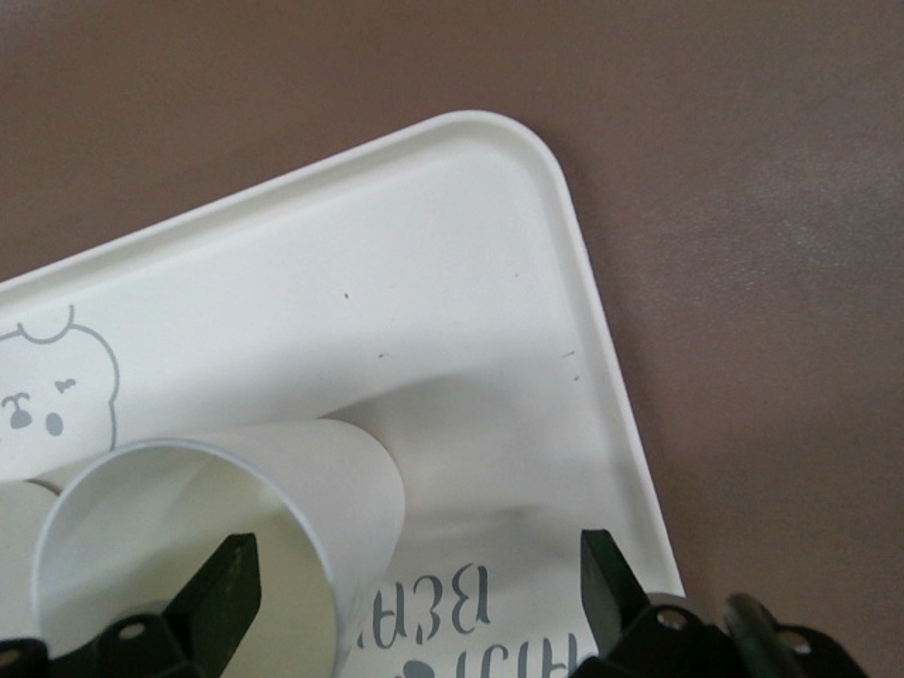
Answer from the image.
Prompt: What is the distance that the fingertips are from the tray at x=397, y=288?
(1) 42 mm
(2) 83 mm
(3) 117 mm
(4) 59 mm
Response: 2

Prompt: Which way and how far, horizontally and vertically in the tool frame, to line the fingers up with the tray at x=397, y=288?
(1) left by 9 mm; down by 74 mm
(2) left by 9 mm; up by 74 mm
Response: 2

